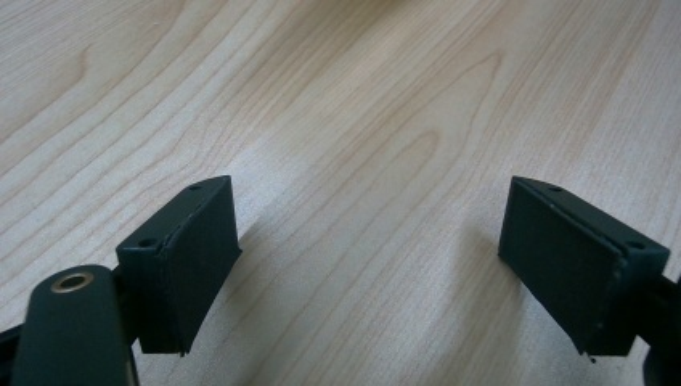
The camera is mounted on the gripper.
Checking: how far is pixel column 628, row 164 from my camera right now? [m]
About 0.114 metres.
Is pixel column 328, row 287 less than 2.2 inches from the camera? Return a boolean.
False
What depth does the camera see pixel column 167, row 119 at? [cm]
About 12.4 centimetres.
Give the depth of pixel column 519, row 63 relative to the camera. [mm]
About 135 millimetres.
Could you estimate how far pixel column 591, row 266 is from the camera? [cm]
About 6.1 centimetres.
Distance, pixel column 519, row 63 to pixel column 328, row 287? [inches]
About 4.4 inches.
